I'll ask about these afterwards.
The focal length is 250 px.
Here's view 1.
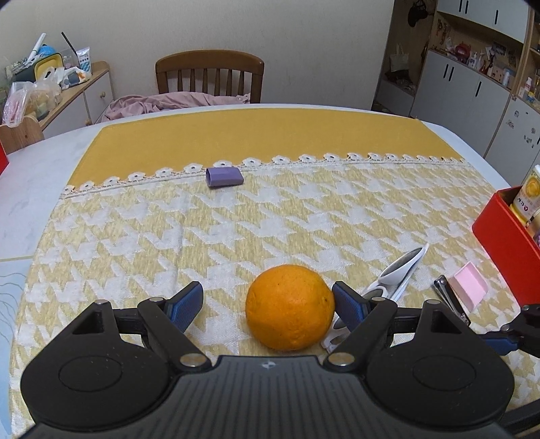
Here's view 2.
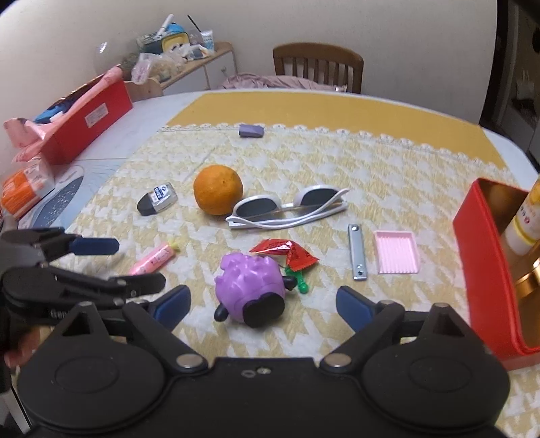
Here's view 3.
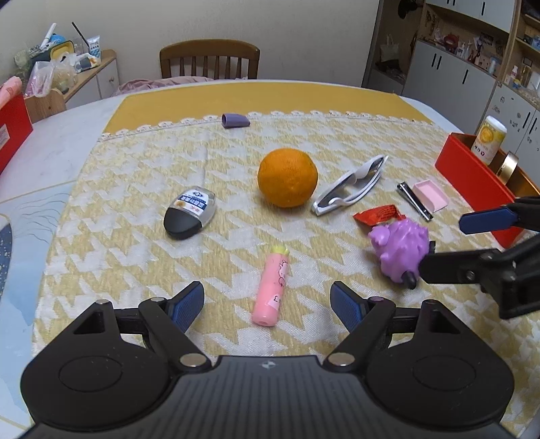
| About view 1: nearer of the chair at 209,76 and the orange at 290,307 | The orange |
